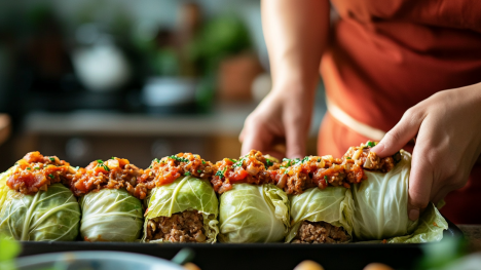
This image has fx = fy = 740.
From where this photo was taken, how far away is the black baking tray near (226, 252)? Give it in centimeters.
Looks like 59 centimeters.

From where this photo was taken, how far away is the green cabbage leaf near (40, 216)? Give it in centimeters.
Looks like 63 centimeters.

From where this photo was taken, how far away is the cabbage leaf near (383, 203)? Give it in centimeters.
Looks like 65 centimeters.

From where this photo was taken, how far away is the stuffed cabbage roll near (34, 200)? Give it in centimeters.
Looks like 63 centimeters.

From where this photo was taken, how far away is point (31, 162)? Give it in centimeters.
Looks like 66 centimeters.

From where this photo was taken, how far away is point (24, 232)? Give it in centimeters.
Looks like 63 centimeters.

